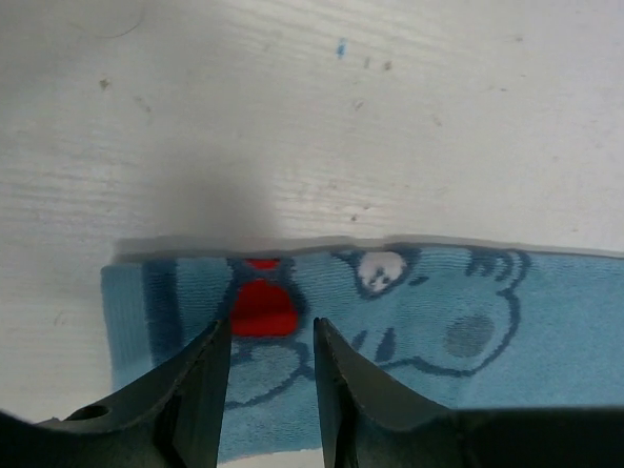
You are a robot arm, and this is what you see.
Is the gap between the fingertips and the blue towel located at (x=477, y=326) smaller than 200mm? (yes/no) Yes.
